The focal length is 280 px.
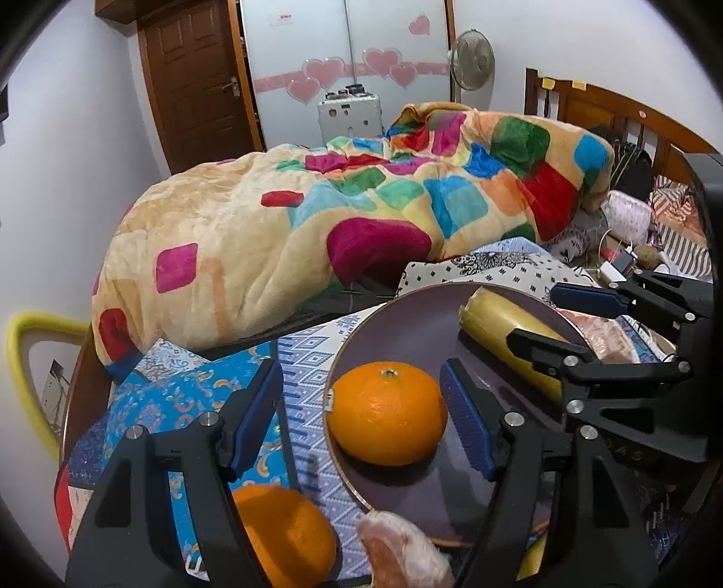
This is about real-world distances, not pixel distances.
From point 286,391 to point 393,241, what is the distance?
0.245 metres

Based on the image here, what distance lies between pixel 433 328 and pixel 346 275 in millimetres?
193

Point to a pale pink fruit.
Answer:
(402,554)

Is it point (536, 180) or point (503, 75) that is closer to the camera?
point (536, 180)

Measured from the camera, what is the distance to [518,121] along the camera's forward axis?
49.1 cm

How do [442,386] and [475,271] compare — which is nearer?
[442,386]

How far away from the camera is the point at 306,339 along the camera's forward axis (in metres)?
0.227

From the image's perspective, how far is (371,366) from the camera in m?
0.139

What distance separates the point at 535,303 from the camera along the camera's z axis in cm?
19.5

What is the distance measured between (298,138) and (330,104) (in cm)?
43.7

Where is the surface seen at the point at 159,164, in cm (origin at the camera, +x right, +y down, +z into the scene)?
(-184.3, -115.2, 182.0)

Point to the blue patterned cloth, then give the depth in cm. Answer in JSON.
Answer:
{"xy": [180, 398], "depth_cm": 18.7}

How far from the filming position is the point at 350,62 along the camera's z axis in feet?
4.529

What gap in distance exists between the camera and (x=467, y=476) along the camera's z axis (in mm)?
124

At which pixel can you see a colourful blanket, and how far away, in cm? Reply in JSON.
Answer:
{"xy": [361, 217], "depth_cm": 37.6}

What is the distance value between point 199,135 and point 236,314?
2.357 m

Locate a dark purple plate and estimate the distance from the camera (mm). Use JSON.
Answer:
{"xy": [420, 316], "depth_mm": 211}

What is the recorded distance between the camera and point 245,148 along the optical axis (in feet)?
6.656

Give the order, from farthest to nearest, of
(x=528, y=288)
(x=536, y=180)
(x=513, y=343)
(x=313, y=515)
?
(x=536, y=180), (x=528, y=288), (x=513, y=343), (x=313, y=515)

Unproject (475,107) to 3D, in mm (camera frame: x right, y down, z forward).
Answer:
(795, -1290, 1522)

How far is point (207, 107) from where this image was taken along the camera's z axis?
168.9 cm

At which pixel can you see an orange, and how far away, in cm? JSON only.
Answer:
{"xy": [388, 413], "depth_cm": 11.4}
